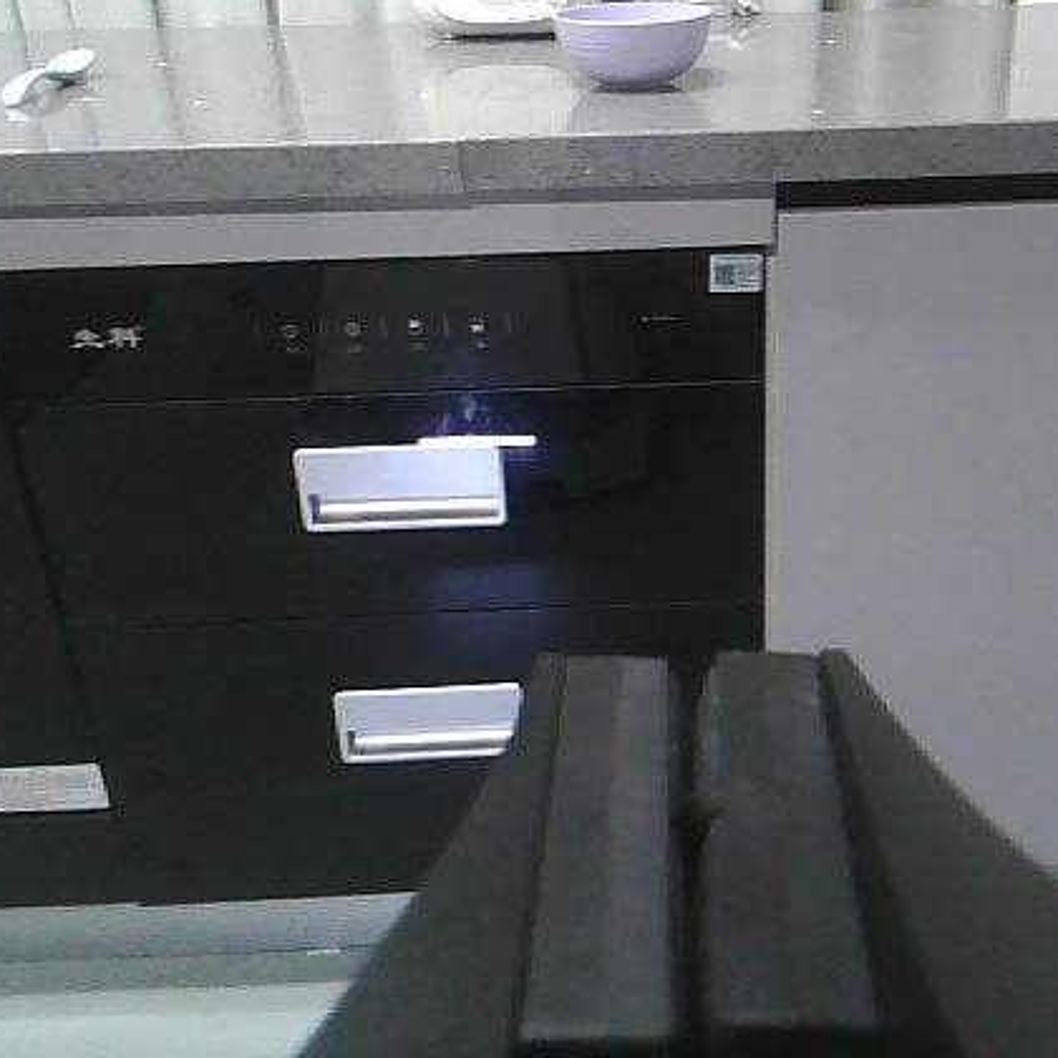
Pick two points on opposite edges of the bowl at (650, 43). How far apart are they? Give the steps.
Physical size ≈ 11.4 cm
Edge pixels: (566, 47), (704, 41)
Size in pixels = √((704 − 566)² + (47 − 41)²) = 138 px
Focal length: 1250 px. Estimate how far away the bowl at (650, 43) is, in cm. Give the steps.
Depth = focal length × physical size ÷ size in pixels = 1250 × 11.4 ÷ 138 = 103.3 cm
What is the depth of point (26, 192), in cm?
90.0
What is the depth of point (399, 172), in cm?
90.0
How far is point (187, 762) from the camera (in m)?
1.128
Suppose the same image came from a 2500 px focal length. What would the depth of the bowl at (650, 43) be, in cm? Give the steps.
Depth = focal length × physical size ÷ size in pixels = 2500 × 11.4 ÷ 138 = 206.5 cm
